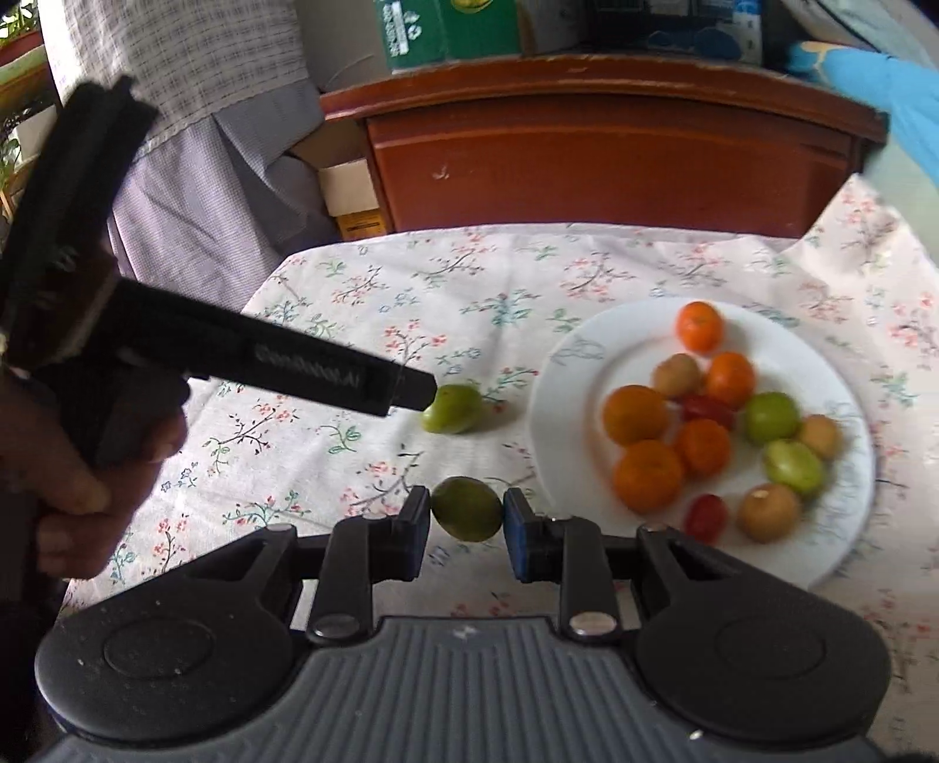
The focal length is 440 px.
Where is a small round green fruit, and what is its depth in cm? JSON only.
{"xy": [468, 507], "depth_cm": 13.9}
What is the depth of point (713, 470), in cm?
17.7
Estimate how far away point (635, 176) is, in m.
0.308
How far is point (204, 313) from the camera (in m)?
0.102
